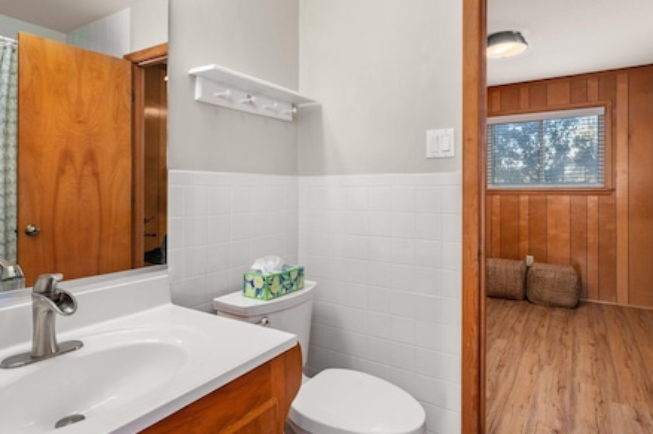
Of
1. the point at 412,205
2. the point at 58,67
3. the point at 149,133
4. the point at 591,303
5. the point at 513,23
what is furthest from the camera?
the point at 591,303

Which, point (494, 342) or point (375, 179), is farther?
point (494, 342)

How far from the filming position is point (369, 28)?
1.64 m

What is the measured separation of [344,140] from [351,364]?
1004 millimetres

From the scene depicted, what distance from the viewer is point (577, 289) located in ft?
12.2

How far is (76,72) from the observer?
108 cm

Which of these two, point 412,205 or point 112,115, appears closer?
point 112,115

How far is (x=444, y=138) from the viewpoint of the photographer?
58.2 inches

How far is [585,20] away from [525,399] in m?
2.51

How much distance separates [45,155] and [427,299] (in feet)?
4.42

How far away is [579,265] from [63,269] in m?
4.34

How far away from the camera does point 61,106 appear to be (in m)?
1.05

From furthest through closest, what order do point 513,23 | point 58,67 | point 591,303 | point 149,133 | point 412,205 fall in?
point 591,303
point 513,23
point 412,205
point 149,133
point 58,67

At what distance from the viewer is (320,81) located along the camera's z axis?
5.91 feet

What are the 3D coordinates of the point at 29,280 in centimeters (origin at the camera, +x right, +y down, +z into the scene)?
(-73, 15, 100)

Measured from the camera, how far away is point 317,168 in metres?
1.84

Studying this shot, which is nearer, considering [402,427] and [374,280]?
[402,427]

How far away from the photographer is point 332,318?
6.00ft

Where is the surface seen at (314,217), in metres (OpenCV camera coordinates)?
(-0.05, 0.00, 1.87)

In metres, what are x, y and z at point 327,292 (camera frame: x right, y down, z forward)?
(0.01, 0.34, 1.84)

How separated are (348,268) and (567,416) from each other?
1407 millimetres

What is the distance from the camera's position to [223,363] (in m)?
0.84

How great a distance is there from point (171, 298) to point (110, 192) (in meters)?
0.40
